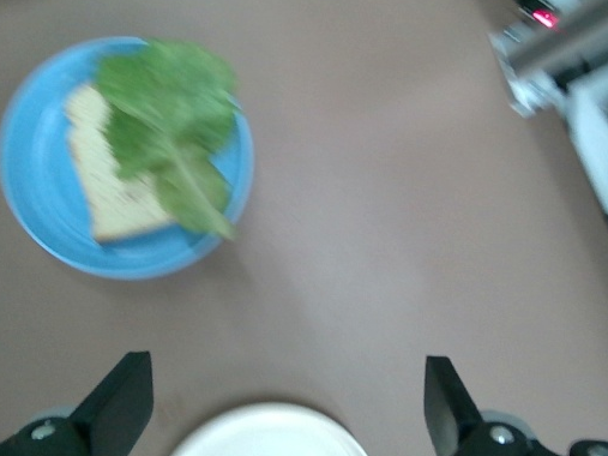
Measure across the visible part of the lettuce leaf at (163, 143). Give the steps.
Actual span: about 13.7 cm
Edges: (162, 206), (167, 41)
Apparent span = sqrt((167 - 162)^2 + (206 - 41)^2) = 165 px
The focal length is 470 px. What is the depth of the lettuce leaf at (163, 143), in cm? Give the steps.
Distance = focal length * actual span / apparent span = 470 * 13.7 / 165 = 39.0 cm
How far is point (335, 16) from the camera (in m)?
0.442
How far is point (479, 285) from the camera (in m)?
0.450
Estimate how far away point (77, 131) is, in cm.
38.4
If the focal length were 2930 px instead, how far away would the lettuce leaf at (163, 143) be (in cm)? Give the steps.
Distance = focal length * actual span / apparent span = 2930 * 13.7 / 165 = 243.3 cm
